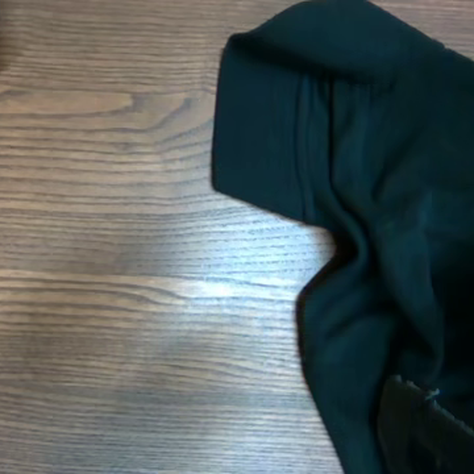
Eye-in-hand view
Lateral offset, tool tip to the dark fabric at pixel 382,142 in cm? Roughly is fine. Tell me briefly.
Close to 14 cm right.
